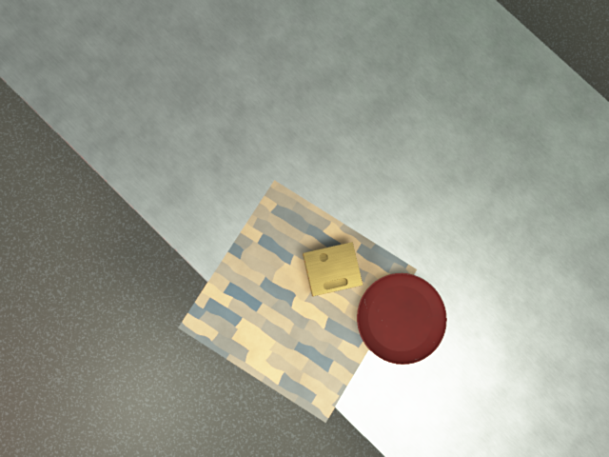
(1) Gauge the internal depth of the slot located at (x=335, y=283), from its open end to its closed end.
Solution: 1.6 centimetres
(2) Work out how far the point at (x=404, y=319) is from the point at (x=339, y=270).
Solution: 15.7 centimetres
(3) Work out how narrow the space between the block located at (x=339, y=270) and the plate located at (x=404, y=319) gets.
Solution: 1.2 centimetres
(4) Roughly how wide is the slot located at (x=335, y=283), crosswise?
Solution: 1.4 centimetres
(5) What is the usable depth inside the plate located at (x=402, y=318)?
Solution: 1.4 centimetres
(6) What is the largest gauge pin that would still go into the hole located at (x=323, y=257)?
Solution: 1.6 centimetres
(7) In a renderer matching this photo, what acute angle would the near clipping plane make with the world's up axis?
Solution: 82°
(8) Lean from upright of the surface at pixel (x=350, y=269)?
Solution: 90°
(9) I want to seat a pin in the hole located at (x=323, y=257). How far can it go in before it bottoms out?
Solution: 1.2 centimetres
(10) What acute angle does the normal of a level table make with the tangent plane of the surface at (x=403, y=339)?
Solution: 90°
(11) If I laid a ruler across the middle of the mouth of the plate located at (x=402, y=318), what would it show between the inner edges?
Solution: 16.2 centimetres
